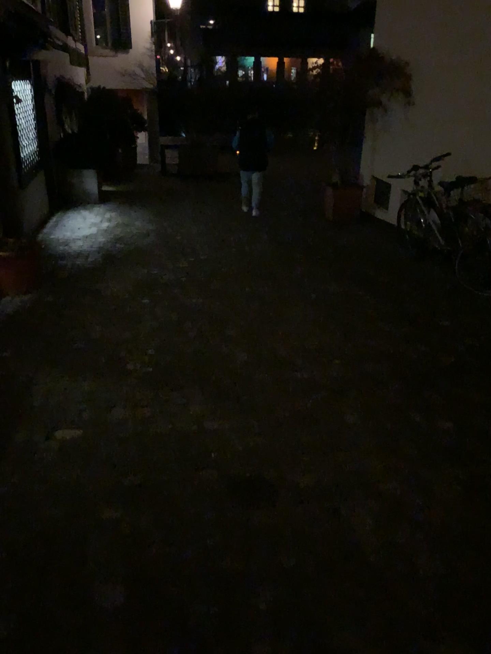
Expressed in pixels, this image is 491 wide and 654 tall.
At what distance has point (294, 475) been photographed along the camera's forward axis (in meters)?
2.19

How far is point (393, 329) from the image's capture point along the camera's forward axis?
3891 mm

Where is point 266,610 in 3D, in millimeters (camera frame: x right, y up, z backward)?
(62, -843, -1574)

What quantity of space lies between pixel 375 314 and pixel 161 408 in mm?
2139

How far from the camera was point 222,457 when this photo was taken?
7.53ft

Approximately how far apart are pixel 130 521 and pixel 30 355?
66.3 inches

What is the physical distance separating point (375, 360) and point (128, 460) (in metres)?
1.73

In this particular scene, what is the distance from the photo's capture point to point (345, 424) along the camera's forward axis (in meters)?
2.59

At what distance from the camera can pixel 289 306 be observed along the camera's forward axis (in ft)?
14.0

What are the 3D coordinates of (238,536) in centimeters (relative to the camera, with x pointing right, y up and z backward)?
(-2, -74, -185)

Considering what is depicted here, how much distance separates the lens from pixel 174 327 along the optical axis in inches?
147

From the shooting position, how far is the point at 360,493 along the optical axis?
209 cm

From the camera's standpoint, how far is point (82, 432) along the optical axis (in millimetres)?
2447

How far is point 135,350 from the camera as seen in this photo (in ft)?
11.0

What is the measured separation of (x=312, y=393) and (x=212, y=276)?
7.68 feet

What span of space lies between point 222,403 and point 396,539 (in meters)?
1.13

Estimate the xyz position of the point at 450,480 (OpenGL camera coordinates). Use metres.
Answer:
(0.82, -0.64, -2.18)
